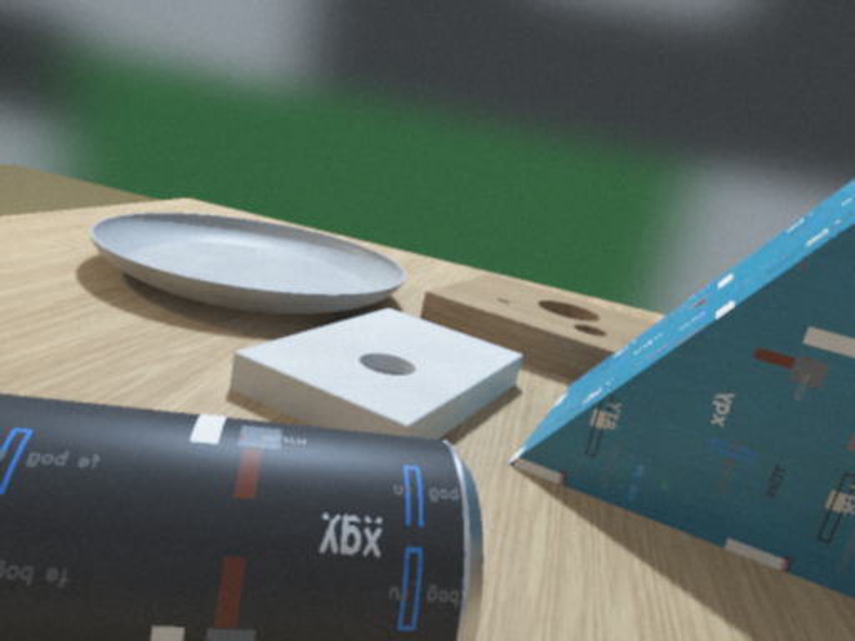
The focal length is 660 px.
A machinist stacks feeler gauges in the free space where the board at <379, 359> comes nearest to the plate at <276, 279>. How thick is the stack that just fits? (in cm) 1.3
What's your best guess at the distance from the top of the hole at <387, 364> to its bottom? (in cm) 0.8
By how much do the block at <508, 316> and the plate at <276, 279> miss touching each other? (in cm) 1.8
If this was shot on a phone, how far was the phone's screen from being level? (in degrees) 74
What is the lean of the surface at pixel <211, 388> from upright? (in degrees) 90
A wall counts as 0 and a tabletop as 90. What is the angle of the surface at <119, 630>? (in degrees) 8
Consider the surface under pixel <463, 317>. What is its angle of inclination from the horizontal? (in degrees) 90
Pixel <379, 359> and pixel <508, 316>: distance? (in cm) 10.5
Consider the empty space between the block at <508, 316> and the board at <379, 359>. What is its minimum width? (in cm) 3.4
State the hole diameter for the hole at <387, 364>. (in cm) 2.5
